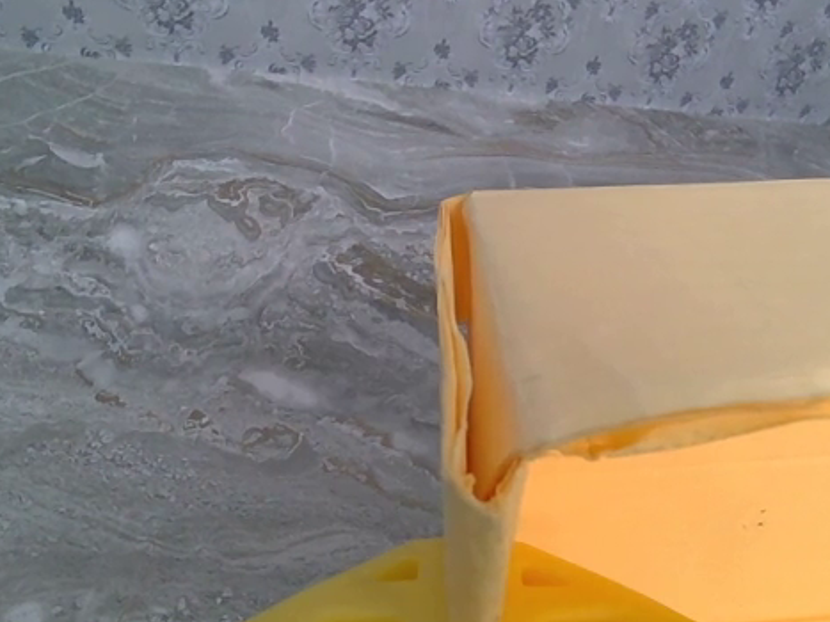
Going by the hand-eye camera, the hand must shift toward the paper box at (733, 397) up.
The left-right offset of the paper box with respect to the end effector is 2.0 centimetres to the right.
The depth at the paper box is 5.4 centimetres.
